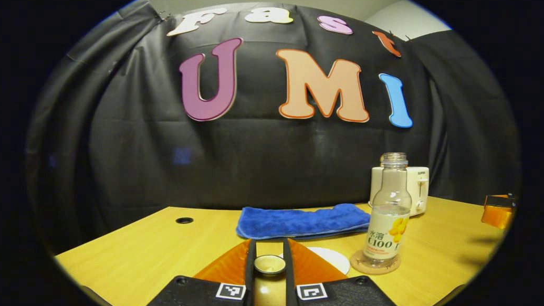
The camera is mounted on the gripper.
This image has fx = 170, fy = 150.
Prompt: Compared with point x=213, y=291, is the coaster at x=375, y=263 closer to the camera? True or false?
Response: false

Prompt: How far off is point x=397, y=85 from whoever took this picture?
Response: roughly 55.2cm

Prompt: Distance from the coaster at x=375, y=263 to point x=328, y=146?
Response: roughly 43.9cm

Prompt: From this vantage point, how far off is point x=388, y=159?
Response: roughly 19.1cm

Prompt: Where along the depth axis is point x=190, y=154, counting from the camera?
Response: roughly 51.8cm

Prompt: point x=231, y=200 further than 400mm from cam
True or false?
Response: true

